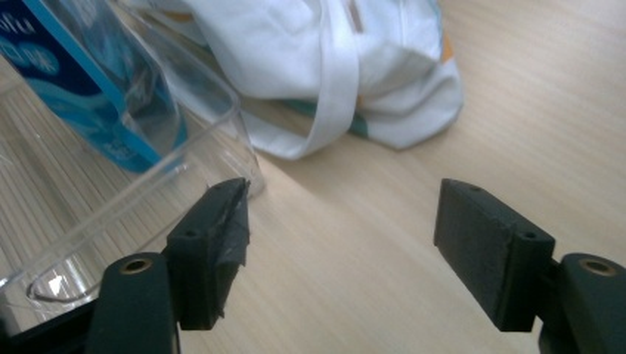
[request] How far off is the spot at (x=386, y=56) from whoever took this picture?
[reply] ~19.0 centimeters
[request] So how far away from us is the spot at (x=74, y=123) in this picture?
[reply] ~17.7 centimeters
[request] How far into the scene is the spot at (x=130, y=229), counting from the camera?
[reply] ~21.1 centimeters
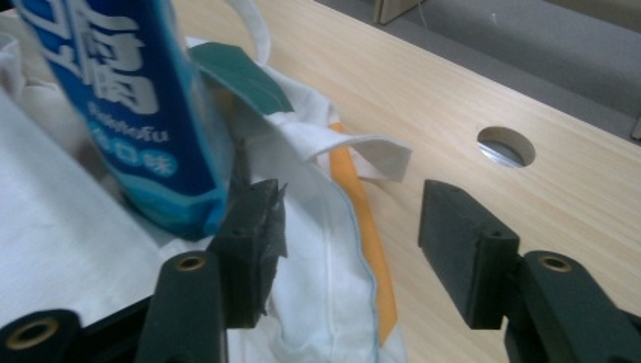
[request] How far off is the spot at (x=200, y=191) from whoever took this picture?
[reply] ~15.1 centimeters
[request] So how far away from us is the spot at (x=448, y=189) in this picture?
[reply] ~9.3 centimeters
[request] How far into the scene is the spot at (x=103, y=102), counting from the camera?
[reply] ~12.1 centimeters
